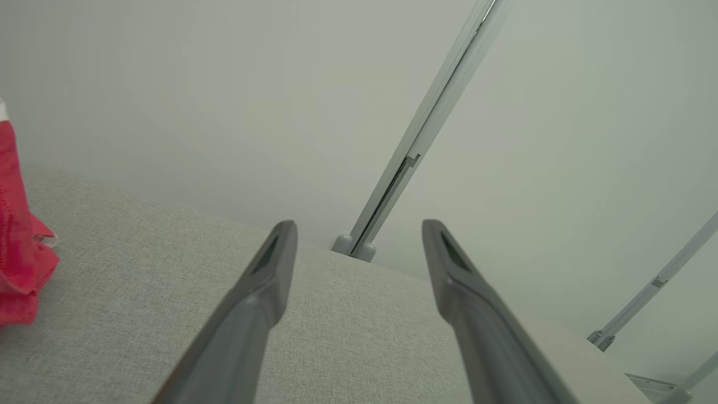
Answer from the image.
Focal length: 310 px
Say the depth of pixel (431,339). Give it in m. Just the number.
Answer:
0.377
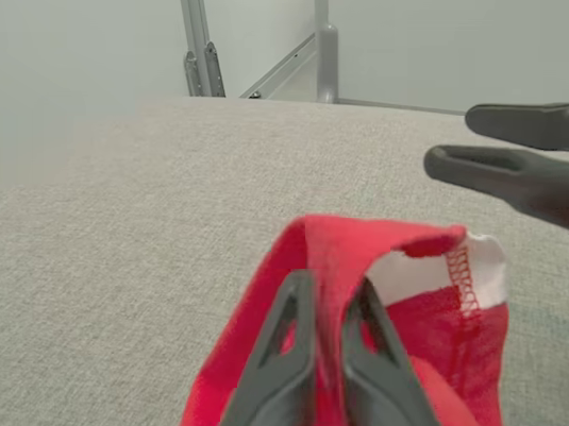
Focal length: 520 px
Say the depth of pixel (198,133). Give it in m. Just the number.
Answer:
0.426
